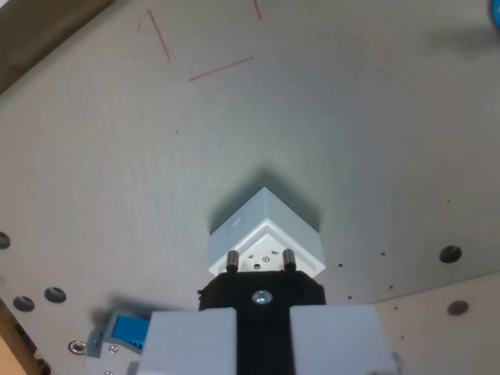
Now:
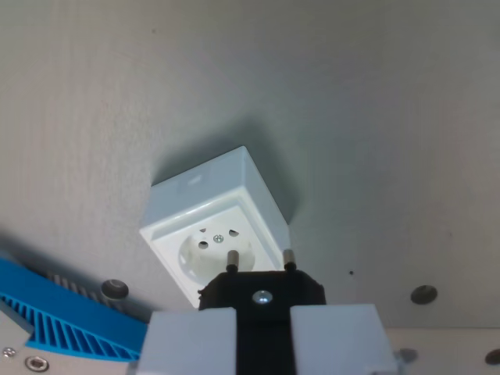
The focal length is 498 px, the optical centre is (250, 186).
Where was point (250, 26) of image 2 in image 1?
[238, 107]
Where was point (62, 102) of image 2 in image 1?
[132, 197]
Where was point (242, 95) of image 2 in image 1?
[250, 153]
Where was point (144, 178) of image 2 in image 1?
[203, 231]
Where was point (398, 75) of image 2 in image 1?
[356, 102]
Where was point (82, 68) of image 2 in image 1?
[138, 170]
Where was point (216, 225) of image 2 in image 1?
[260, 250]
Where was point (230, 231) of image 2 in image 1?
[272, 252]
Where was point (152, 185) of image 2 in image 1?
[210, 234]
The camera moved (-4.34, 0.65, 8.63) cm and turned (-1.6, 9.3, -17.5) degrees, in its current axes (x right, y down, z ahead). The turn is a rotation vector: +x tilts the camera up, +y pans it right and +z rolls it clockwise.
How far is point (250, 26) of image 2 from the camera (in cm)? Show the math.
Same point in image 1: (238, 107)
Lens distortion: small
Corrected for the turn = (238, 107) rotated by (1.6, -9.3, 17.5) degrees = (184, 79)
Shift in x = 184 - 250 = -66 px
Pixels from centre = 184 - 250 = -66 px
Depth = (focal length · move right - pixels from centre · move ahead) / shift = (498 · (-4.34) - (-66) · 8.63) / (-66) = (-2161.32 - (-569.58)) / (-66) = -1591.74 / (-66) = 24.1 cm
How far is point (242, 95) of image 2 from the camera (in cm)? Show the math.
Same point in image 1: (250, 153)
Lens distortion: small
Corrected for the turn = (250, 153) rotated by (1.6, -9.3, 17.5) degrees = (182, 128)
Shift in x = 182 - 242 = -60 px
Pixels from centre = 182 - 250 = -68 px
Depth = (focal length · move right - pixels from centre · move ahead) / shift = (498 · (-4.34) - (-68) · 8.63) / (-60) = (-2161.32 - (-586.84)) / (-60) = -1574.48 / (-60) = 26.2 cm
